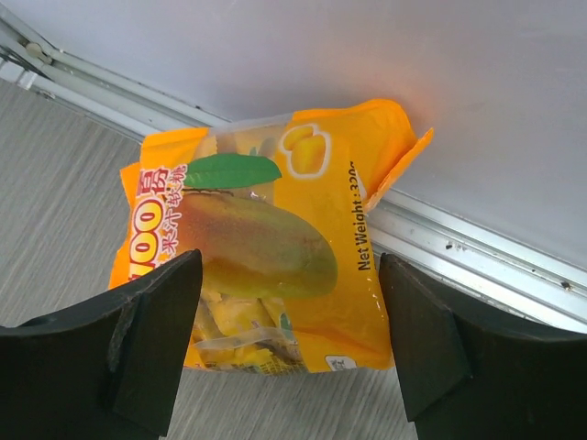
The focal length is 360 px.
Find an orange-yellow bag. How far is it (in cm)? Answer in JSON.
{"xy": [271, 196], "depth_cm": 15.2}
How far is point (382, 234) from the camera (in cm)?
24.0
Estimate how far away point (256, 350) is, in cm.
15.5
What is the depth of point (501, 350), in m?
0.061
